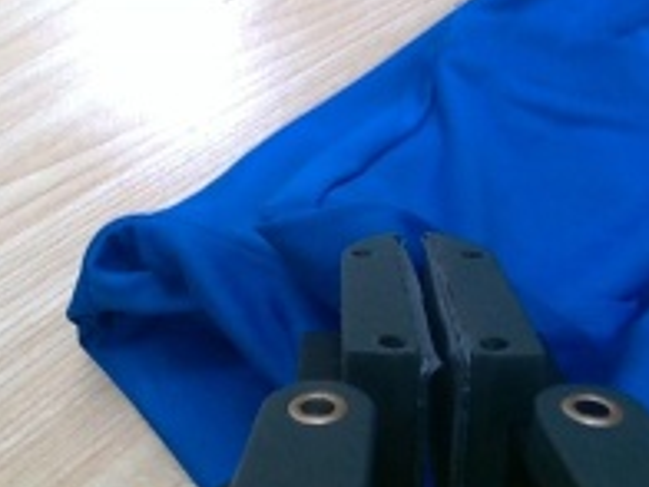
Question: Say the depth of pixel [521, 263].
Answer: Looks like 14.7 centimetres.

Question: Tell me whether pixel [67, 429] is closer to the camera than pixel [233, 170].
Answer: yes

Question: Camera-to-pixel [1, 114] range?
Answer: Close to 22.8 centimetres.

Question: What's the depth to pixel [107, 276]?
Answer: Maybe 16.0 centimetres.

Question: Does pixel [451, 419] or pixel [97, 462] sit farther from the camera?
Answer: That would be pixel [97, 462].

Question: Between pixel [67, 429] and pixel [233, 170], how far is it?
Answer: Approximately 7.4 centimetres.

